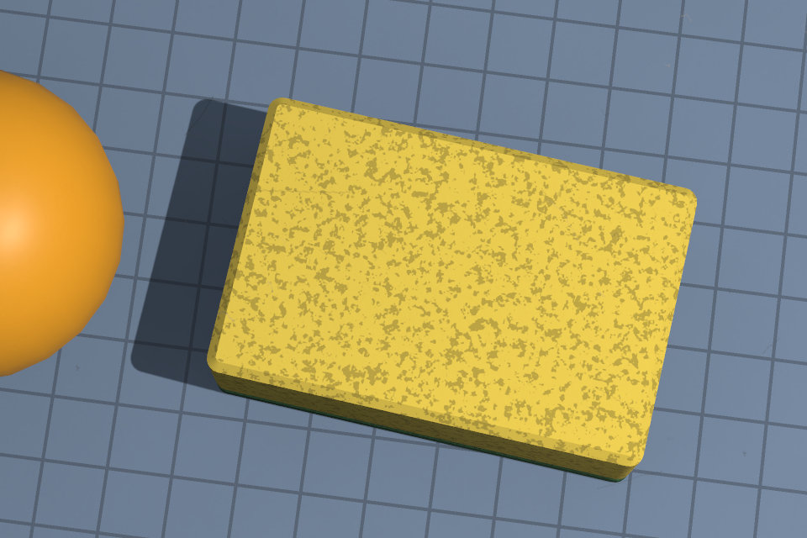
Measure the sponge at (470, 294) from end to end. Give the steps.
Real size ≈ 9.5 cm
Opposite edges: (235, 241), (667, 339)
Apparent size = √((667 - 235)² + (339 - 241)²) = 443 px
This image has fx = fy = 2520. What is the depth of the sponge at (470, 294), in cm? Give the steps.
Depth = focal length · real size / apparent size = 2520 · 9.5 / 443 = 54.0 cm
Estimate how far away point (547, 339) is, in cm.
53.6
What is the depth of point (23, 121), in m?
0.524
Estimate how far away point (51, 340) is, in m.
0.534
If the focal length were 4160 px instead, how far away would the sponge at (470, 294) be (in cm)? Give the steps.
Depth = focal length · real size / apparent size = 4160 · 9.5 / 443 = 89.2 cm
